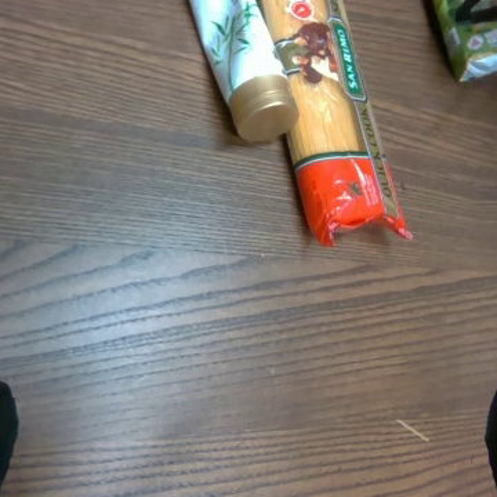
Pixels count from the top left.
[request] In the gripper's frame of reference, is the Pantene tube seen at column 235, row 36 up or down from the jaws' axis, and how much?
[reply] up by 2.7 in
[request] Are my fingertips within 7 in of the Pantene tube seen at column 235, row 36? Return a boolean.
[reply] false
